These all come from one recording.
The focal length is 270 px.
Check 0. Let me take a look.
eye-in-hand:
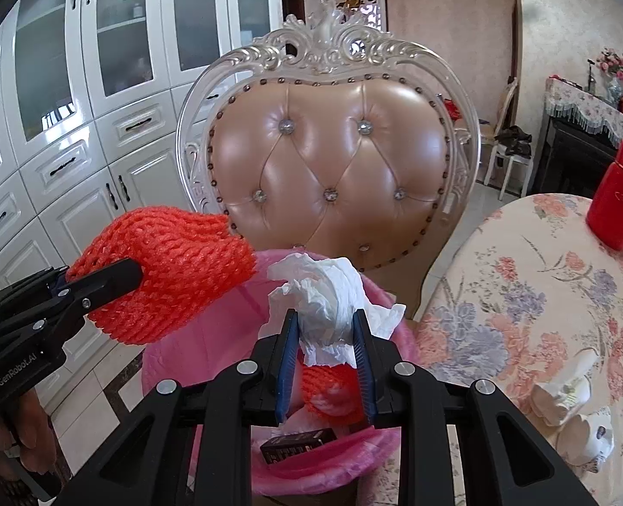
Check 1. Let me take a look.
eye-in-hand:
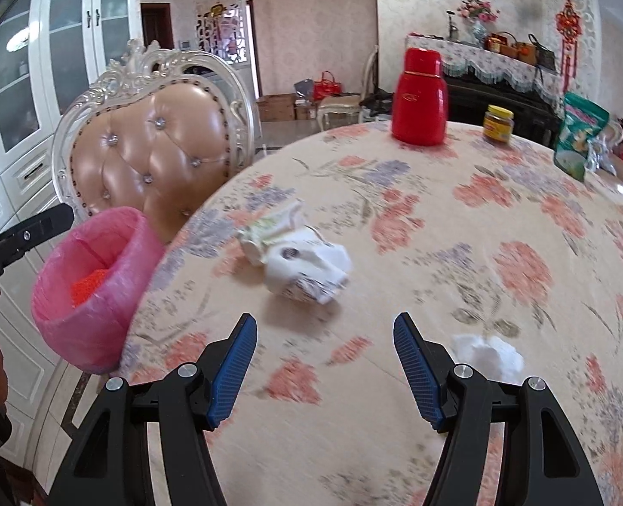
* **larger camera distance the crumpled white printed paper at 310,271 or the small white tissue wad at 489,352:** The crumpled white printed paper.
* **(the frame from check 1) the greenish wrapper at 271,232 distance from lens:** 283 mm.
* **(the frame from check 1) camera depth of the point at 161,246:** 334 mm.
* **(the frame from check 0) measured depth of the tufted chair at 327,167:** 407 mm.
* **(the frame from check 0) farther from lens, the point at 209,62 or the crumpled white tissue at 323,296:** The point at 209,62.
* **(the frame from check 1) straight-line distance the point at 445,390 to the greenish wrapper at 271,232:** 242 mm.
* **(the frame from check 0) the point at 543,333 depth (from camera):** 207 mm.
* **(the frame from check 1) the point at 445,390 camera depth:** 65 mm.
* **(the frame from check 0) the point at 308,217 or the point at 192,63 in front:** The point at 308,217.
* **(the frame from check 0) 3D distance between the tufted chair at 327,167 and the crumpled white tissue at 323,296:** 335 mm.
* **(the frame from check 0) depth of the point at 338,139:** 386 mm.
